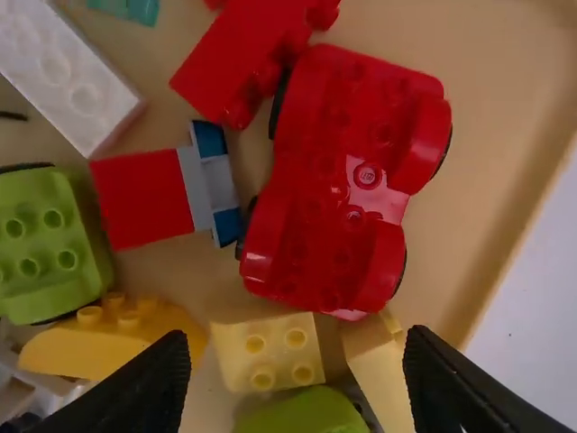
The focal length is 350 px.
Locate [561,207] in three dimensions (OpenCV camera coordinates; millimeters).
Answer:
(116, -6, 152)

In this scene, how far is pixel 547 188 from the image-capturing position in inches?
5.65

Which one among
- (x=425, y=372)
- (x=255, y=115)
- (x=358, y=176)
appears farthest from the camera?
(x=255, y=115)

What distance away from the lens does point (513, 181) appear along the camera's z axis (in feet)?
0.481

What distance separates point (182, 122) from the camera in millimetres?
151

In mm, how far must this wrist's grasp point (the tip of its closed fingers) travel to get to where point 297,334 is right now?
54

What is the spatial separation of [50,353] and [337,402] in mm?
117

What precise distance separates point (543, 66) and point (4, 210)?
217 millimetres

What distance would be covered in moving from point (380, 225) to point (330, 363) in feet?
0.252

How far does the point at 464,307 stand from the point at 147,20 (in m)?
0.184

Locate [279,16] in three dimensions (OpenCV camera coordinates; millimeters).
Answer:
(-5, -66, 113)

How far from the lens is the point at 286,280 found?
0.134 m

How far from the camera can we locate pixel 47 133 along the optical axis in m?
0.155

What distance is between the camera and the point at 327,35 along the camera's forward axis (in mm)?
143

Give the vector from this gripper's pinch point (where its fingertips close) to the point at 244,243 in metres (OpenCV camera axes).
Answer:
(-0.019, -0.026, 0.033)

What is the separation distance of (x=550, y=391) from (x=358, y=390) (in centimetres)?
9.2

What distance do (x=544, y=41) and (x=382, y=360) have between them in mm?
140

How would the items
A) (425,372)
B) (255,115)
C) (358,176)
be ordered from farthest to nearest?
1. (255,115)
2. (358,176)
3. (425,372)

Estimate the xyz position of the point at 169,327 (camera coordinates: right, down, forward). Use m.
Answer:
(-0.054, 0.045, 0.148)

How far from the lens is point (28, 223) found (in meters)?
0.137

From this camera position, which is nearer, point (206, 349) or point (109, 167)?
point (109, 167)

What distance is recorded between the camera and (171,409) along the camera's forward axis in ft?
0.271

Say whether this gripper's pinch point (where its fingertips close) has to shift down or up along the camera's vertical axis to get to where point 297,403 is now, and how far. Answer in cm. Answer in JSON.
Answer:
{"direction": "down", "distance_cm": 4.4}

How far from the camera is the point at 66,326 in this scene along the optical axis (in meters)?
0.137

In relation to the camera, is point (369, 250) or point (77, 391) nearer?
point (369, 250)

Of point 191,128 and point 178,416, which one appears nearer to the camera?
point 178,416

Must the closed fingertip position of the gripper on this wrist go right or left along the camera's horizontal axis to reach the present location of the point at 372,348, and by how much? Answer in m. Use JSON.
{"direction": "right", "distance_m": 0.030}
